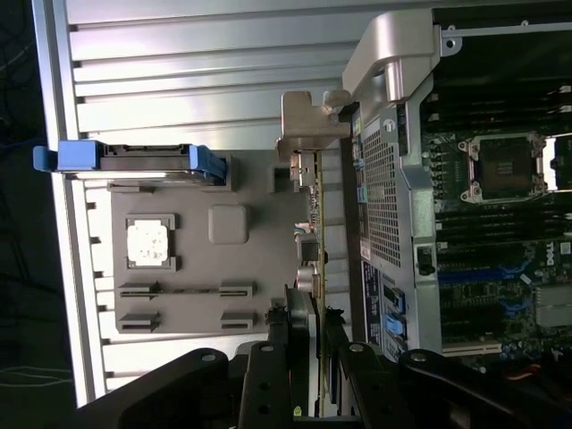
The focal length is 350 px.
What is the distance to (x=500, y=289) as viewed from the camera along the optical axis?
0.393m

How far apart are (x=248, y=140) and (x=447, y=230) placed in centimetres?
24.2

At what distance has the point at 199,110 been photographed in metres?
0.399

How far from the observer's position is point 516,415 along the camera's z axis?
0.075 m

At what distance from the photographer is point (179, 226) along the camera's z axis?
39.7cm

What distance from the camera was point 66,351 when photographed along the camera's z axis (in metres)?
1.249

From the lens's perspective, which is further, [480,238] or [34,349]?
[34,349]

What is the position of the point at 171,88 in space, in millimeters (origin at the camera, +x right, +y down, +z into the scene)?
(-129, -147, 397)

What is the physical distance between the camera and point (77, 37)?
394mm

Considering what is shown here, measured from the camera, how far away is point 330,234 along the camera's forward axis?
407 millimetres

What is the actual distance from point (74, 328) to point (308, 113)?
1.354 feet

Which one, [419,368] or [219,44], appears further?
[219,44]

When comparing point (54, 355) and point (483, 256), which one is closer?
point (483, 256)

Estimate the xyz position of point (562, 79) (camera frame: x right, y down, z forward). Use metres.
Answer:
(0.298, -0.149, 0.374)

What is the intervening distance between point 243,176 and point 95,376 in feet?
0.972

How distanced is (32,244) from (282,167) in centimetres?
124.0

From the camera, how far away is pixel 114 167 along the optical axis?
247 mm

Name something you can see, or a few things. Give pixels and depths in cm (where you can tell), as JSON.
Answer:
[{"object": "gpu", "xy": [317, 224]}, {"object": "memory stick", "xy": [184, 289], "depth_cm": 39.8}, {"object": "hard drive", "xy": [143, 159], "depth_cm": 24.6}, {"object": "cpu", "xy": [150, 240], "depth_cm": 38.3}, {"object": "case", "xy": [383, 180], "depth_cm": 29.0}]
